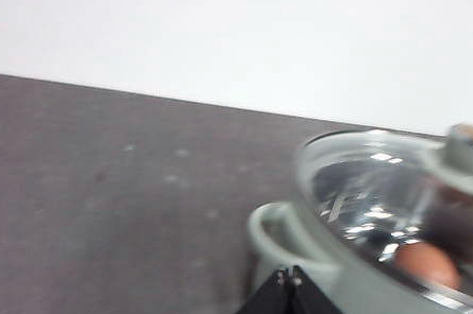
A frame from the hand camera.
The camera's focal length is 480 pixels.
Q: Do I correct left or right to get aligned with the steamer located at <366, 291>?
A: right
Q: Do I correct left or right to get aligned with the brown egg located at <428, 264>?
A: right
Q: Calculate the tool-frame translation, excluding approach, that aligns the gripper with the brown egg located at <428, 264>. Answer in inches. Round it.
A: right by 4 in, then down by 5 in
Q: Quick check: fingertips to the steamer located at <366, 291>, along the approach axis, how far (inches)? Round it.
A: 5 in
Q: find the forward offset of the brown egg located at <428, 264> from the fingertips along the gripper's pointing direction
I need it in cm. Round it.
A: 21 cm
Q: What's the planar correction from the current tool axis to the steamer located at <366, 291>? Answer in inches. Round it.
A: right by 2 in, then down by 3 in
